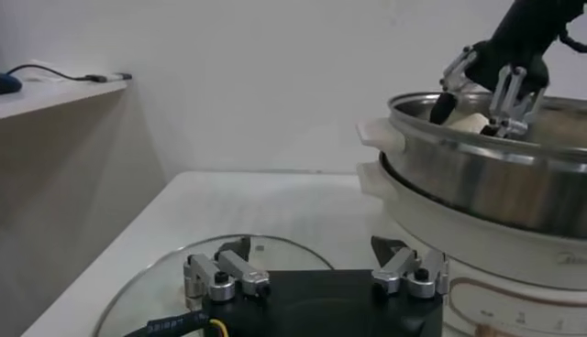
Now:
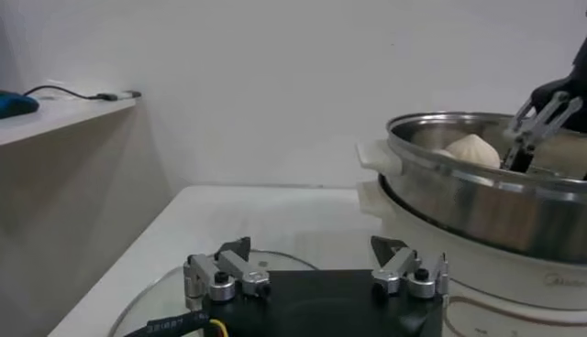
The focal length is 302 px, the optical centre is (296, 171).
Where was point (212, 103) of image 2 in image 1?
[206, 85]
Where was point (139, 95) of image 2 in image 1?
[130, 78]
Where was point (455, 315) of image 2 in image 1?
[460, 297]
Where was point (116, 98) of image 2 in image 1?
[106, 80]
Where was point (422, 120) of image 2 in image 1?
[424, 99]
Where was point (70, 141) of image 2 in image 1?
[59, 126]
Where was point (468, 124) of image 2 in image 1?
[472, 103]
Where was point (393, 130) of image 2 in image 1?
[395, 107]
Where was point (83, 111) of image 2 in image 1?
[69, 92]
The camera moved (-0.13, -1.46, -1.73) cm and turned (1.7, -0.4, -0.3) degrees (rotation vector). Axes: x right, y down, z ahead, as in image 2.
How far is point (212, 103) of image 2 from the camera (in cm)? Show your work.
In image 1: (206, 85)
Lens distortion: small
With the camera's turn undone = (206, 85) rotated by (-1.7, 0.4, 0.3) degrees = (209, 94)
Disparity in y = 94 - 103 = -9 px, too small to triangulate
Depth by eye ≈ 66.7 cm
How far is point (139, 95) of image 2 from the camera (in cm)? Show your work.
In image 1: (130, 78)
Lens distortion: small
With the camera's turn undone = (130, 78) rotated by (-1.7, 0.4, 0.3) degrees = (135, 87)
Disparity in y = 87 - 95 = -8 px, too small to triangulate
Depth by eye ≈ 66.5 cm
